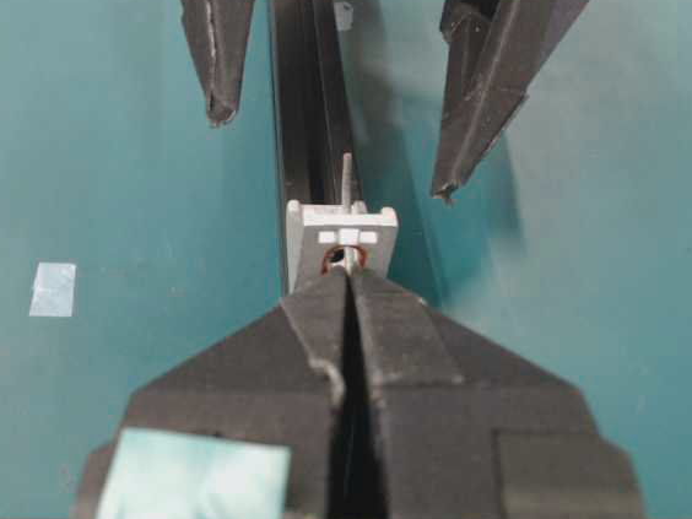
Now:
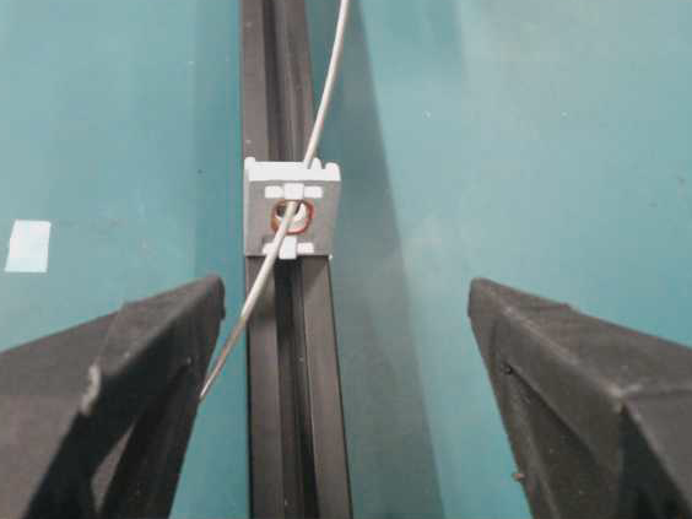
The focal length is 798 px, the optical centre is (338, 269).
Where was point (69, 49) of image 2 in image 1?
[93, 88]
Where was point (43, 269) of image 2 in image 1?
[70, 313]
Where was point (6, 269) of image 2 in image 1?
[31, 312]
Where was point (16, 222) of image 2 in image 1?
[40, 264]
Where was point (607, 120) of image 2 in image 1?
[637, 165]
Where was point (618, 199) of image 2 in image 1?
[653, 245]
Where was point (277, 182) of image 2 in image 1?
[332, 227]
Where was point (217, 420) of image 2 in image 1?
hidden
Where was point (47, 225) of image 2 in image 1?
[72, 267]
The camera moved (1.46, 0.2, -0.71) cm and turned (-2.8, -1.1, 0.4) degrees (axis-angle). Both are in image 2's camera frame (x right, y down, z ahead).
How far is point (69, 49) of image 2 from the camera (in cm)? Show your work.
Match in image 1: (93, 88)
Lens distortion: small
Without the rotation = (93, 88) rotated by (2.8, 1.1, -0.4) degrees = (105, 49)
Parallax in x = 105 - 69 = 36 px
Pixels from centre = 105 - 338 = -233 px
Depth = (focal length × move right - pixels from centre × move ahead) / parallax = (798 × 1.46 - (-233) × (-0.71)) / 36 = (1165.08 - 165.43) / 36 = 999.65 / 36 = 27.8 cm
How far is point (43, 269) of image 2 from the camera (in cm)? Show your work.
Match in image 1: (70, 313)
Lens distortion: small
Without the rotation = (70, 313) rotated by (2.8, 1.1, -0.4) degrees = (88, 276)
Parallax in x = 88 - 43 = 45 px
Pixels from centre = 88 - 338 = -250 px
Depth = (focal length × move right - pixels from centre × move ahead) / parallax = (798 × 1.46 - (-250) × (-0.71)) / 45 = (1165.08 - 177.5) / 45 = 987.58 / 45 = 21.9 cm
